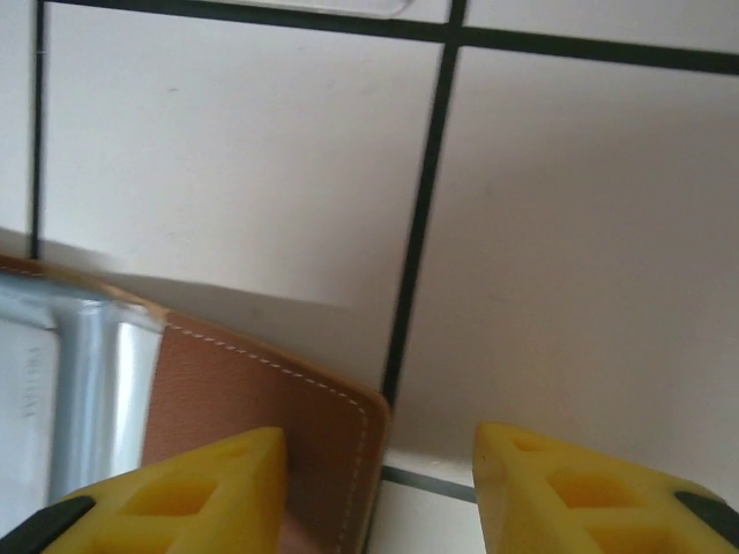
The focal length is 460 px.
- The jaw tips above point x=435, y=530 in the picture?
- Yep.
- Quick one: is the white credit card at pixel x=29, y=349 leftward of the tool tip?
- yep
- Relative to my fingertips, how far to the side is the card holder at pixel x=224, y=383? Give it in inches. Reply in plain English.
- The arm's lateral step to align the jaws with the card holder at pixel x=224, y=383 is 1.4 in left.
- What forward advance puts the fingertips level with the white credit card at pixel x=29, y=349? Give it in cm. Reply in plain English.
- For the fingertips to be even with the white credit card at pixel x=29, y=349, the arm must advance 2.3 cm.
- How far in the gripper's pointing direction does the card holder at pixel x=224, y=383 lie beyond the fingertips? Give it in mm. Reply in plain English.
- Measured along the approach axis, the fingertips are short of the card holder at pixel x=224, y=383 by 18 mm.
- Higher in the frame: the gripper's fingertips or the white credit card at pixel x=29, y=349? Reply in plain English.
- The white credit card at pixel x=29, y=349 is higher in the frame.
